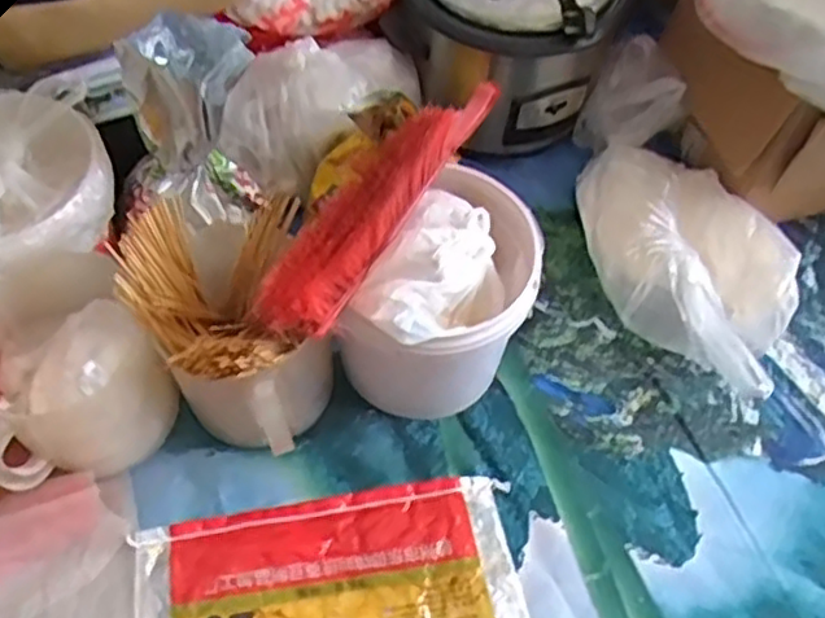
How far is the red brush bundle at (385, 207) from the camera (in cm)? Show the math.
Opposite edges: (488, 81), (298, 341)
Actual size ≈ 29.6 cm
Size in the image = √((488 − 298)² + (341 − 81)²) = 322 px
Focal length ≈ 790 px
Depth = focal length × actual size ÷ size in the image = 790 × 29.6 ÷ 322 = 72.6 cm
